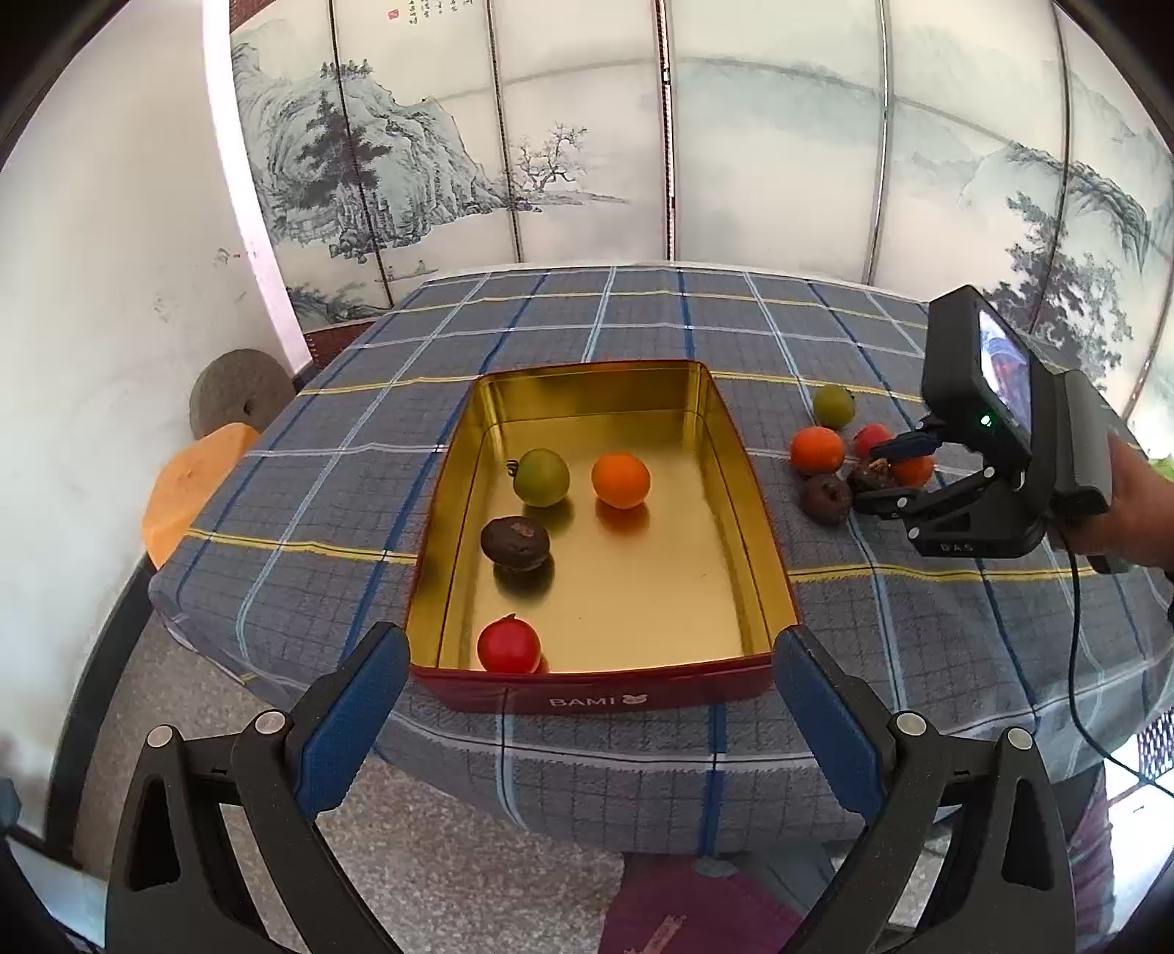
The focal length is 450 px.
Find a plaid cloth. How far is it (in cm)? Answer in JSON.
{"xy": [299, 551], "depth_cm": 28.4}
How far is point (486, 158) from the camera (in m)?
0.976
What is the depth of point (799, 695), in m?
0.088
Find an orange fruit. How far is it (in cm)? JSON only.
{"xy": [621, 481], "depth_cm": 27.4}
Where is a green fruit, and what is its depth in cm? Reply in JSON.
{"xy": [540, 475], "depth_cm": 27.7}
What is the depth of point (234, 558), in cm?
28.3
